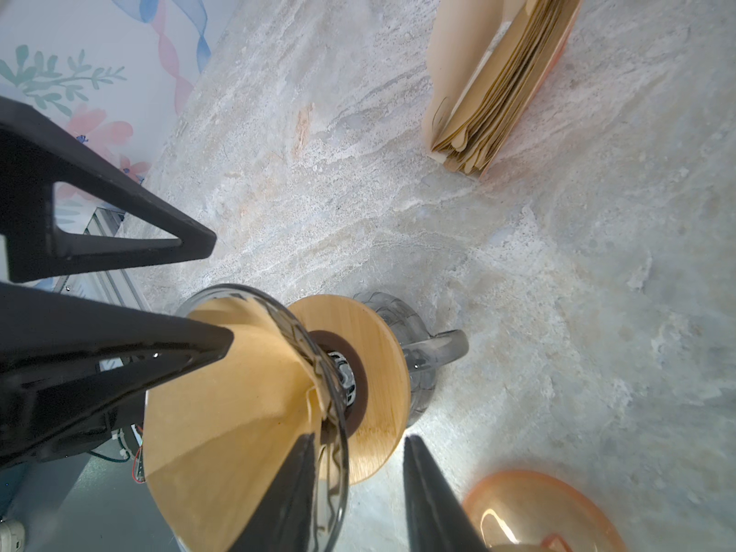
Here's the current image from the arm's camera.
Prompt: Locate a coffee filter with one point.
Response: [227, 406]

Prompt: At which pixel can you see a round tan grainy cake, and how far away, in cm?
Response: There isn't a round tan grainy cake in this view.

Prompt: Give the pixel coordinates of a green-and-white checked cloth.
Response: I'd need a view that shows the green-and-white checked cloth, and this one doesn't.

